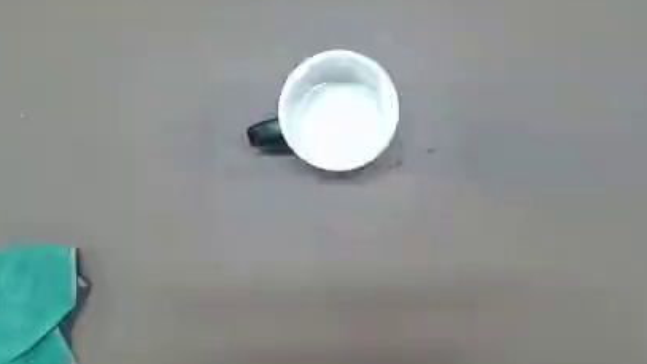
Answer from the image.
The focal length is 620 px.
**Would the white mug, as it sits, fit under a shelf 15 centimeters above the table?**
yes

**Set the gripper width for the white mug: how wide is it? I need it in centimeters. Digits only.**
9.5

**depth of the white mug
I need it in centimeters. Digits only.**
57.2

